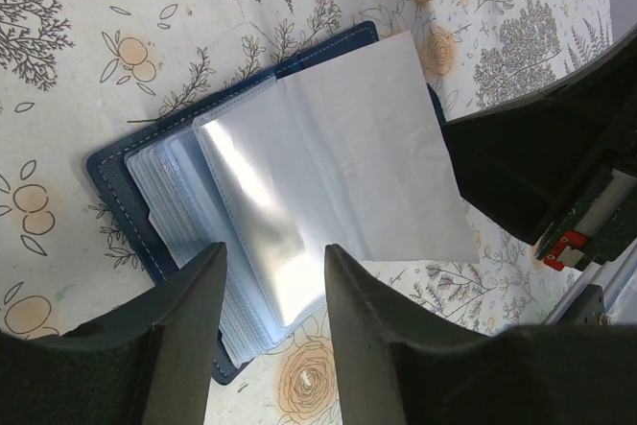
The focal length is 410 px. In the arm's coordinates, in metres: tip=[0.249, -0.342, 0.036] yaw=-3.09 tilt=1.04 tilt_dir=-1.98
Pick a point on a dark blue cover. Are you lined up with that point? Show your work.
Dark blue cover: pixel (114, 184)
Spot straight below the gripper: (262, 248)
Error right in the image: about -0.050 m
Error up in the image: about 0.023 m
Image right, in the arm's axes = (cos(yaw), sin(yaw)) = (cos(-3.09), sin(-3.09)) = (-0.999, -0.052)
Image up, in the arm's axes = (-sin(yaw), cos(yaw)) = (0.052, -0.999)
Move = error right * image right + error up * image up = -0.050 * (-0.999, -0.052) + 0.023 * (0.052, -0.999) = (0.051, -0.020) m
New position = tip + move = (0.249, -0.342) + (0.051, -0.020) = (0.300, -0.362) m
Length of the move = sqrt(0.051^2 + (-0.020)^2) = 0.055 m
Lined up (within 0.02 m)? 0.055 >= 0.02, so no
